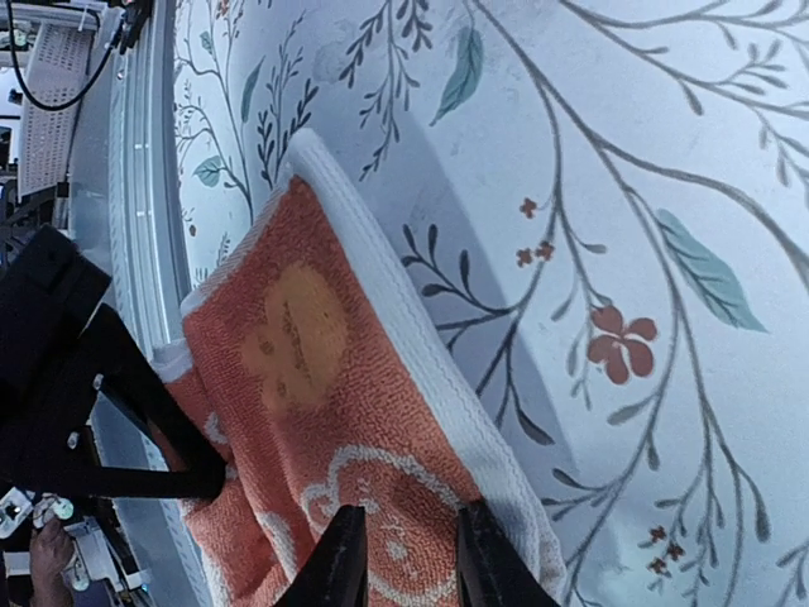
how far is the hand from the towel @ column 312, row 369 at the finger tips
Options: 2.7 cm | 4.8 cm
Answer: 4.8 cm
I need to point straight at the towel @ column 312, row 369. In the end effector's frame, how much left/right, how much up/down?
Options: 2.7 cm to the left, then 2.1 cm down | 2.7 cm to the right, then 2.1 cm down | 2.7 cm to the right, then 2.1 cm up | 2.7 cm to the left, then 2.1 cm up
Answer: 2.7 cm to the left, then 2.1 cm up
